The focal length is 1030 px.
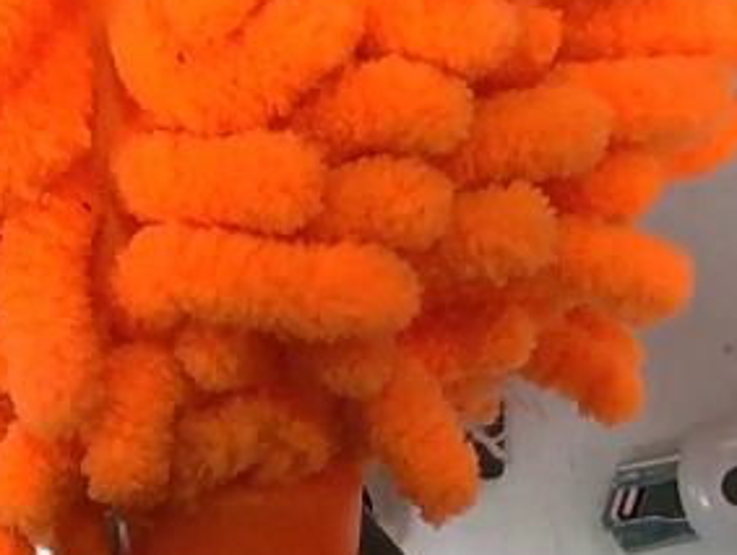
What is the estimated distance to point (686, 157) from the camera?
10.7 cm

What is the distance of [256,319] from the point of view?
8.2 cm

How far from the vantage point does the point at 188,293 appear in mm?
81

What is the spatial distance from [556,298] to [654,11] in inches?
1.03

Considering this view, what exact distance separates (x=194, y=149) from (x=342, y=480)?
0.111 feet

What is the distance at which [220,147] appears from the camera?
8.1 cm

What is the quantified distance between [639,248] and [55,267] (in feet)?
0.172

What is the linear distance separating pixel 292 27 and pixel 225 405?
1.23 inches

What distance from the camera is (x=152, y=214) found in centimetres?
8.3

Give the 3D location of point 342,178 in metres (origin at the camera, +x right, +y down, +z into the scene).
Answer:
(-0.002, -0.008, 0.084)

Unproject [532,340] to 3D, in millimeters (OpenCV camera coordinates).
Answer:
(15, 6, 98)

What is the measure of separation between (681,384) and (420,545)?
0.071 m

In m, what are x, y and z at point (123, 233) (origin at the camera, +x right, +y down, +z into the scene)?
(-0.021, -0.004, 0.086)

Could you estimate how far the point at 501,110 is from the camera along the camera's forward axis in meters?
0.088

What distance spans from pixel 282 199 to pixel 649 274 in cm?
3.7

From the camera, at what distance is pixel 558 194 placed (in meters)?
0.097

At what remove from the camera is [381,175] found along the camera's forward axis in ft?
0.273

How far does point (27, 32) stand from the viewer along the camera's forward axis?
0.265ft
